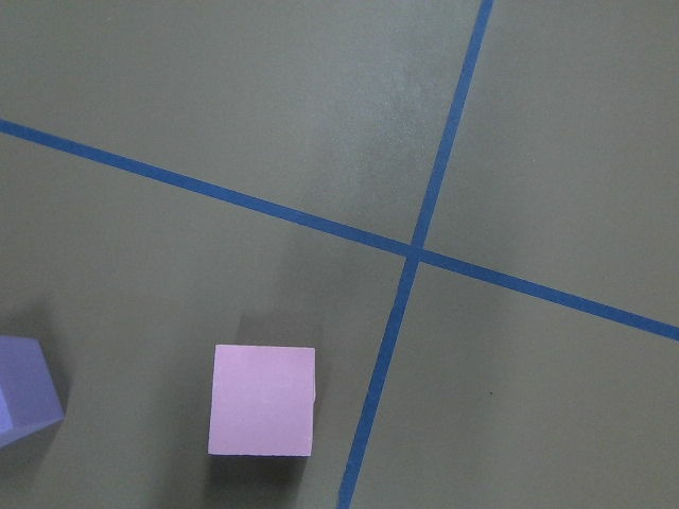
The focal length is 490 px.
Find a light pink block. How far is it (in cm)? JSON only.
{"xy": [262, 384], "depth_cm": 29.4}
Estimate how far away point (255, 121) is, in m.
0.40
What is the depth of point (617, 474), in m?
0.35
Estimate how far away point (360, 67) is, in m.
0.41
